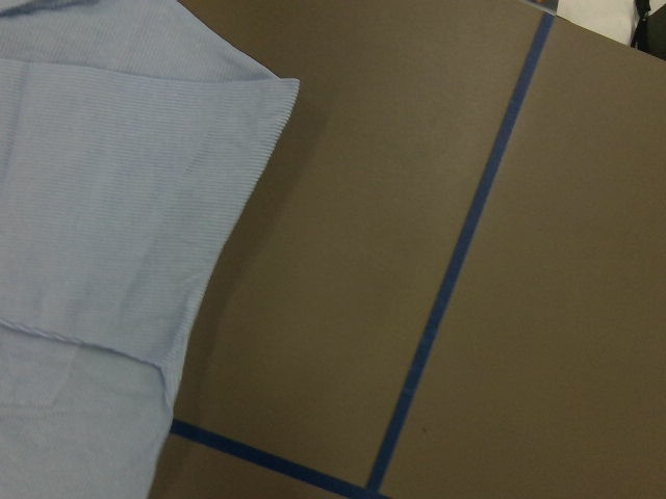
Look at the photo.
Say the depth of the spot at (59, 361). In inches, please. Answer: Approximately 13in.
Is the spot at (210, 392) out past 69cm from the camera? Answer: Nope.
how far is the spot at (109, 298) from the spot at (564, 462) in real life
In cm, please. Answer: Approximately 35cm.
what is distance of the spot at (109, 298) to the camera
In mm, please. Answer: Approximately 335mm.
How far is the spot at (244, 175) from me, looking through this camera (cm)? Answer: Approximately 35cm.
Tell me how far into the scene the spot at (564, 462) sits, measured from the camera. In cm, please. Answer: Approximately 35cm.
